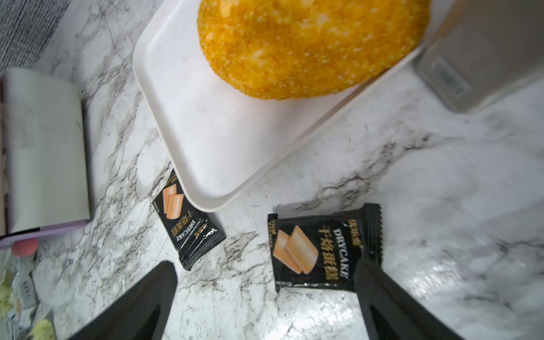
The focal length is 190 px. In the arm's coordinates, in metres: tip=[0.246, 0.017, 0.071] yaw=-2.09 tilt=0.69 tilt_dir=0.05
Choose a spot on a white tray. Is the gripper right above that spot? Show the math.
White tray: at (229, 135)
Spot straight below the gripper: (292, 246)
Gap right in the image ≈ -0.064 m
Gap up in the image ≈ 0.086 m
Image right, in the arm's axes = (cos(yaw), sin(yaw)) = (cos(-2.09), sin(-2.09)) = (-0.496, -0.868)
Image up, in the arm's axes = (-sin(yaw), cos(yaw)) = (0.868, -0.496)
Move = gap right × image right + gap up × image up = -0.064 × (-0.496, -0.868) + 0.086 × (0.868, -0.496) = (0.106, 0.013) m
Target = tip + move = (0.246, 0.017) + (0.106, 0.013) = (0.352, 0.030) m
Length of the move = √(0.106² + 0.013²) = 0.107 m
Lined up (within 0.02 m)? 0.107 ≥ 0.02, so no
